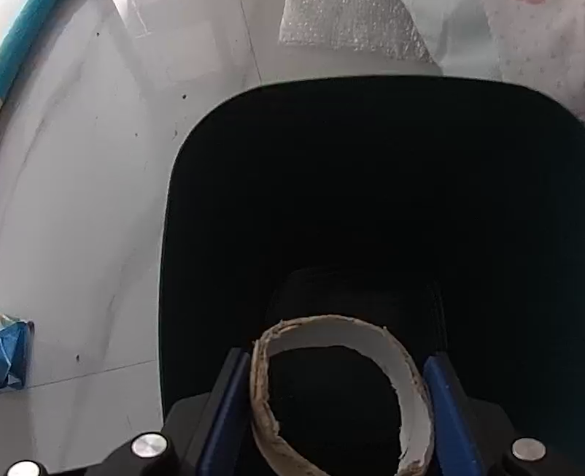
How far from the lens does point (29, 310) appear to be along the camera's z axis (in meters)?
0.473

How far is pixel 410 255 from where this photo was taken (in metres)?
0.431

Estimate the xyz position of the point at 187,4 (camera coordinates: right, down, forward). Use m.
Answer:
(-0.167, -0.356, 0.609)

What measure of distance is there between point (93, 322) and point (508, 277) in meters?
0.425

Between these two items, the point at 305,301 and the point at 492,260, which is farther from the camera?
the point at 305,301

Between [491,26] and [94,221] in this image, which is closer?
[491,26]

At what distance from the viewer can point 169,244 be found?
0.614 ft

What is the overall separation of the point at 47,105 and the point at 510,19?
1.961 feet

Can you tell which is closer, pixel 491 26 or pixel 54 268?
pixel 491 26

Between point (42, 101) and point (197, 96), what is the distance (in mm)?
247

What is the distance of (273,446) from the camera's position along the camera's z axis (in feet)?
0.354

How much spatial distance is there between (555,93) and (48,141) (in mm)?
589

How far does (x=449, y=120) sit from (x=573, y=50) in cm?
7.9

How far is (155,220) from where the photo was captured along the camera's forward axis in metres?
0.501

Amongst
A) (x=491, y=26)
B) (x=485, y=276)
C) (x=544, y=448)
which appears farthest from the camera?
(x=485, y=276)

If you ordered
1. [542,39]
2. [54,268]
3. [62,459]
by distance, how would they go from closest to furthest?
[542,39] < [62,459] < [54,268]

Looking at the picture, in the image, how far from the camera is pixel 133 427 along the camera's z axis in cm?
43.0

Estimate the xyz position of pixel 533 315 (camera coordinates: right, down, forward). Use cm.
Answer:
(16.5, 5.3, 27.4)

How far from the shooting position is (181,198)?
195 millimetres

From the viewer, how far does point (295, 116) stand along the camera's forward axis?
0.708 ft

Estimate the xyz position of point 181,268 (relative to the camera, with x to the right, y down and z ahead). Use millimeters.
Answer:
(-49, 13, 191)

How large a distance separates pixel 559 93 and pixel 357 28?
0.430 metres

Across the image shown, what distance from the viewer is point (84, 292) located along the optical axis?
1.567ft
